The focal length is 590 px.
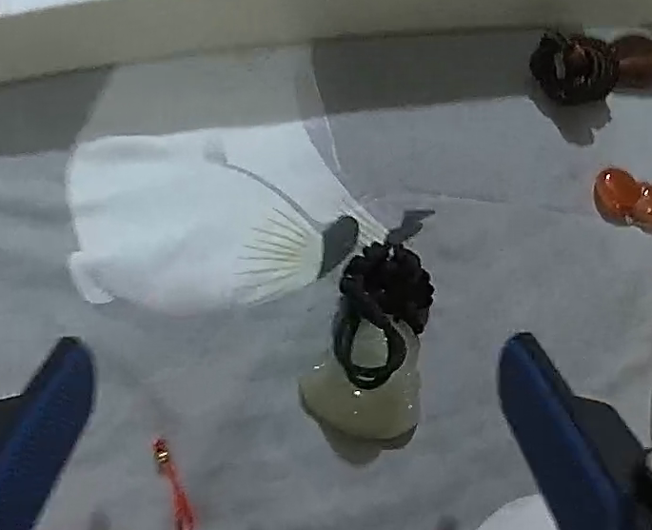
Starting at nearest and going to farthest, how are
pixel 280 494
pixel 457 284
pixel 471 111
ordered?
pixel 280 494 → pixel 457 284 → pixel 471 111

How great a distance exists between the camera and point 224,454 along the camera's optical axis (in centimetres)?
15.1

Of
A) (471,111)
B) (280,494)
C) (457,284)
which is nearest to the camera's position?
(280,494)

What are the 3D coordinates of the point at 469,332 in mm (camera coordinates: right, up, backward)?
(41, -20, -166)

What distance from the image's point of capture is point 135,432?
0.15 meters

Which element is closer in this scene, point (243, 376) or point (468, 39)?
point (243, 376)

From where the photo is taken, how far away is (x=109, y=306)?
16.4 cm

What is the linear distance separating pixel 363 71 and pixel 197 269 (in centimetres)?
9.1

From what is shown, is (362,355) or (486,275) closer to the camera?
(362,355)

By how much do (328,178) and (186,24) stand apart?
0.234 feet

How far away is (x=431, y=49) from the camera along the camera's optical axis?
0.668 ft

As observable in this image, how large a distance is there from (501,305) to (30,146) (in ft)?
0.53

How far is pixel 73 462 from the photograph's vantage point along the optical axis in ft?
0.48

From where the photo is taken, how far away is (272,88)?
194 millimetres

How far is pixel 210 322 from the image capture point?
0.538ft

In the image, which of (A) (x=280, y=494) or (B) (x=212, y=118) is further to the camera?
(B) (x=212, y=118)

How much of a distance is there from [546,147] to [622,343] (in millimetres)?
71

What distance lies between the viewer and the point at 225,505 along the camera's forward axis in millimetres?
146

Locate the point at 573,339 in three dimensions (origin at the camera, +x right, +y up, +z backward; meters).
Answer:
(0.074, -0.024, -0.166)

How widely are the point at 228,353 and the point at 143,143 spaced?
0.08m

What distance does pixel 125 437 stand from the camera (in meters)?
0.15

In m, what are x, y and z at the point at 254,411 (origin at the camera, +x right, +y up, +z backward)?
(-0.019, -0.040, -0.156)

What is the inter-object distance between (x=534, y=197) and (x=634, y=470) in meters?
0.12
